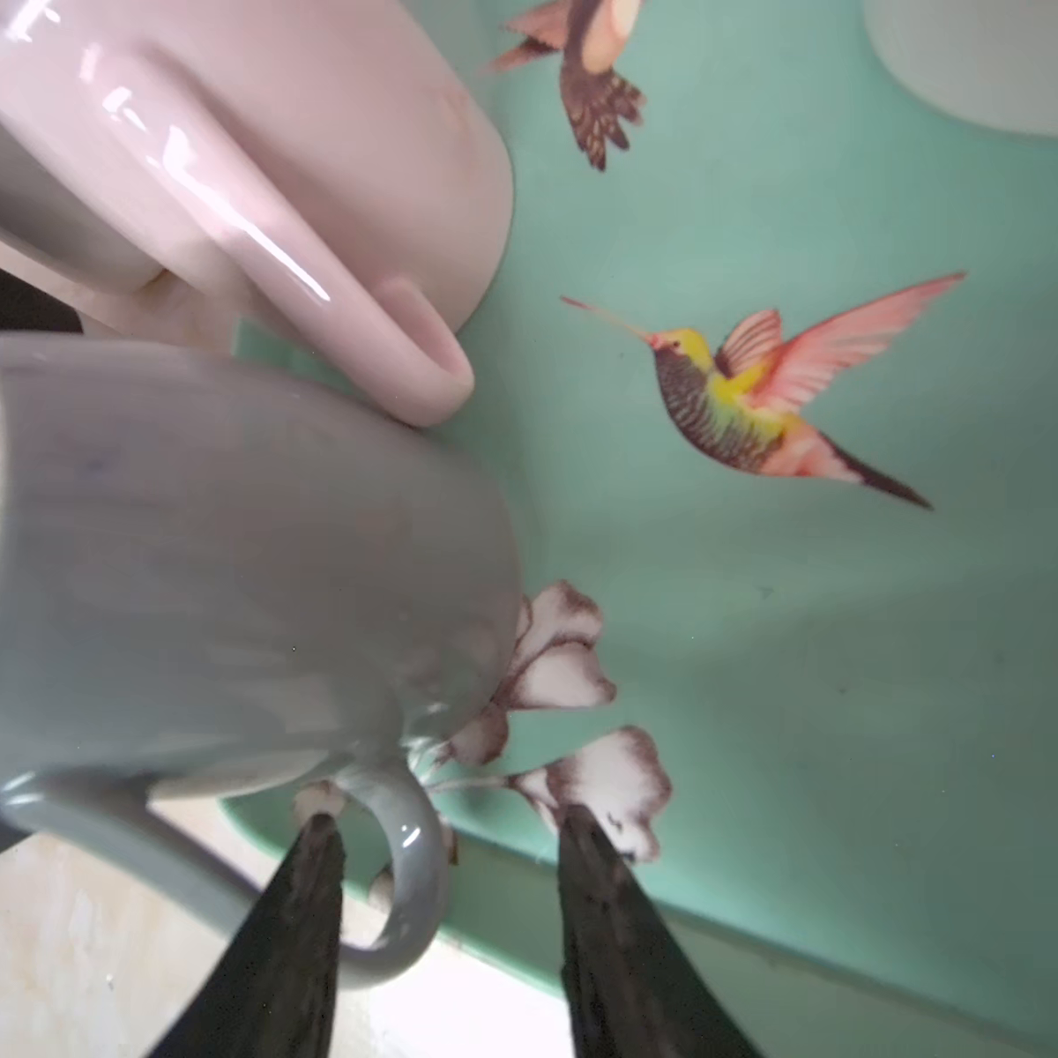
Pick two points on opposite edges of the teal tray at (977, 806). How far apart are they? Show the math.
Real size ≈ 15.7 cm
Edges: (876, 60), (876, 981)
Size in the image = 981 - 60 = 921 px
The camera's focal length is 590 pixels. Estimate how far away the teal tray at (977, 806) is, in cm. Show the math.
Distance from the camera = focal length * real size / size in the image = 590 * 15.7 / 921 = 10.1 cm
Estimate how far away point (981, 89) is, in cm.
10.6
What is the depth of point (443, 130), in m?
0.13
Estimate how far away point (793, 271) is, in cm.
11.9
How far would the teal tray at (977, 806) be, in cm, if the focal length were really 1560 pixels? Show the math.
Distance from the camera = focal length * real size / size in the image = 1560 * 15.7 / 921 = 26.6 cm
